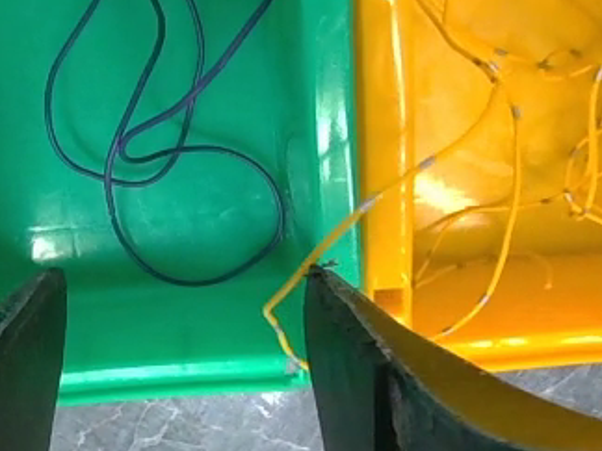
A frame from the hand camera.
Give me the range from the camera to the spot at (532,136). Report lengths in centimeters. 24.0 cm
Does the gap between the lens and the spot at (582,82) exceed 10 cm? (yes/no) yes
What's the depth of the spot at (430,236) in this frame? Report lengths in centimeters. 24.7 cm
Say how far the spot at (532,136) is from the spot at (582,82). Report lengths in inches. 0.8 in
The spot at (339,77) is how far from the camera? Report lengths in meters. 0.150 m
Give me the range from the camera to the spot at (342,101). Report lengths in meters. 0.152 m
